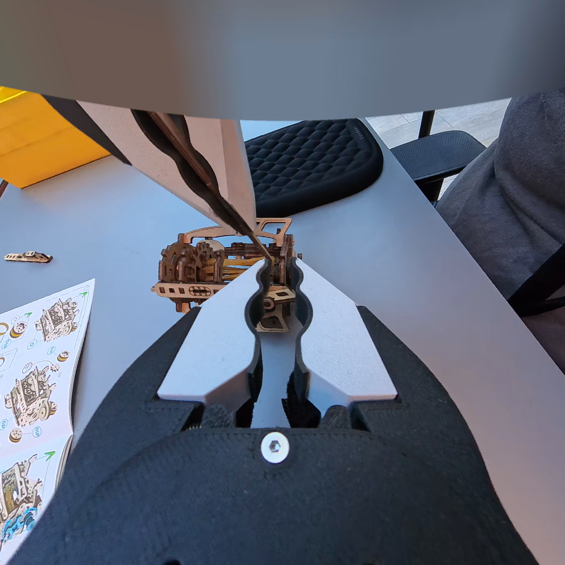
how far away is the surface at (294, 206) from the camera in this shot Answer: 23.9 cm
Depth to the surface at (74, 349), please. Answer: 22.1 cm
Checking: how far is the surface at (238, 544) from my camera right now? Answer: 3.8 cm
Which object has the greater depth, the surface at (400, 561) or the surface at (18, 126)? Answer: the surface at (18, 126)
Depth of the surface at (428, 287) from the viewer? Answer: 18.4 cm
